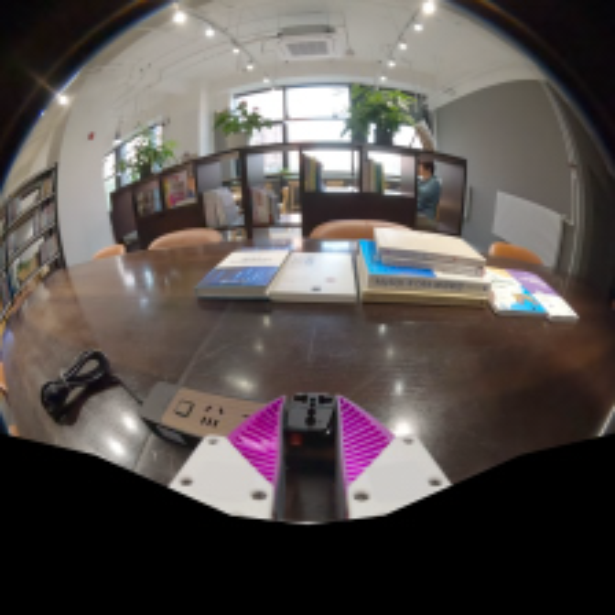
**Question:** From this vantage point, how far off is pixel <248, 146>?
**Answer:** Roughly 135.4 cm

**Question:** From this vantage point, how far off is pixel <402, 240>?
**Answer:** Roughly 46.2 cm

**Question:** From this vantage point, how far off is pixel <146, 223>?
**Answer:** Roughly 172.8 cm

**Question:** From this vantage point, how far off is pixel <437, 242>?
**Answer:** Roughly 46.2 cm

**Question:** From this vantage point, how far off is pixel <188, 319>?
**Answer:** Roughly 39.7 cm

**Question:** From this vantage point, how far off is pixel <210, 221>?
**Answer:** Roughly 171.2 cm

